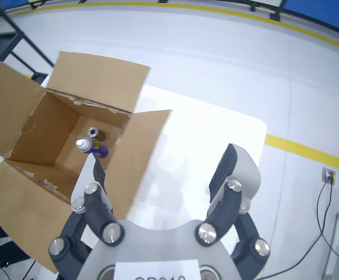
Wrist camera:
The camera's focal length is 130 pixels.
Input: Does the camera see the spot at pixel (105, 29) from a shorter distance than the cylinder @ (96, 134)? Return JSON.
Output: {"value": false}
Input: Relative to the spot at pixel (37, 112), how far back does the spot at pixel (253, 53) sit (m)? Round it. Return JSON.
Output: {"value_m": 0.91}
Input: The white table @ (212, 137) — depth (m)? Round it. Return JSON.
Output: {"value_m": 0.42}
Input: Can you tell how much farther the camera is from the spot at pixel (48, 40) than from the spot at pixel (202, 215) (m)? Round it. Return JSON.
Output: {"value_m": 1.35}
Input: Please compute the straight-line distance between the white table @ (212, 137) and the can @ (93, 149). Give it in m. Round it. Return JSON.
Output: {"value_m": 0.37}
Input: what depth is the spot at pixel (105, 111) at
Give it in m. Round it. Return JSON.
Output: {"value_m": 0.37}
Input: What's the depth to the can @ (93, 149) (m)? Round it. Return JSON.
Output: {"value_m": 0.38}
